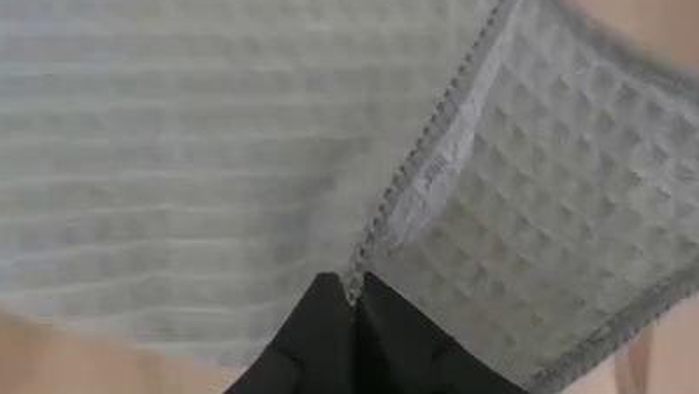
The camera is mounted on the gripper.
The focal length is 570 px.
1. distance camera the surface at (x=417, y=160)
About 14.1 centimetres
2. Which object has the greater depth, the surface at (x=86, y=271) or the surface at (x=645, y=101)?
The surface at (x=645, y=101)
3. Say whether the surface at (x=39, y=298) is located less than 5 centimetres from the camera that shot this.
Nope
